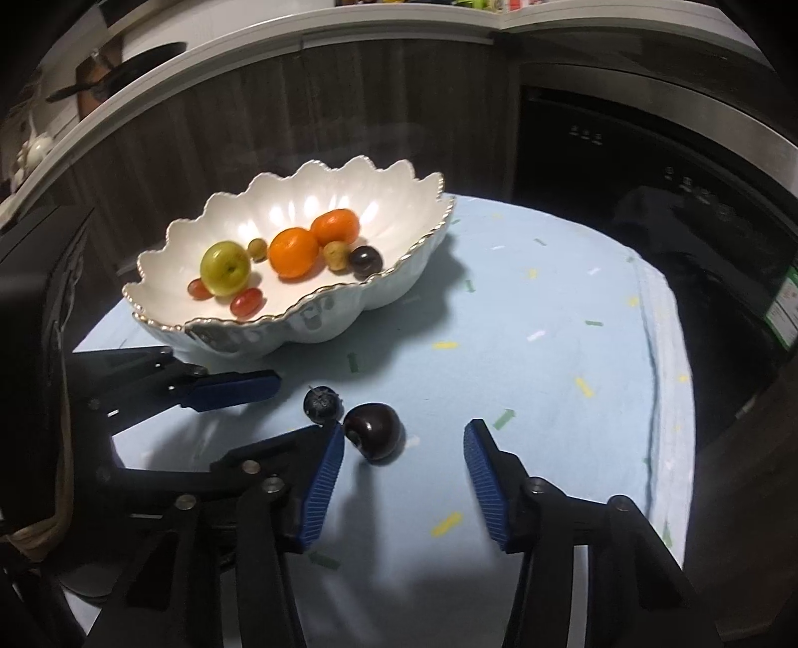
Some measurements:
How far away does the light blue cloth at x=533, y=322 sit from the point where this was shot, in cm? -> roughly 20.3 cm
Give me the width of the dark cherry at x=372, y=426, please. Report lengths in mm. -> roughly 26 mm
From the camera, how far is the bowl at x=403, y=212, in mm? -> roughly 267 mm
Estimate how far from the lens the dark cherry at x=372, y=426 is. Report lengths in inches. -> roughly 5.5 in
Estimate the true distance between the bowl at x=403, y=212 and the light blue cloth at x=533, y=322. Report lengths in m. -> roughly 0.155 m
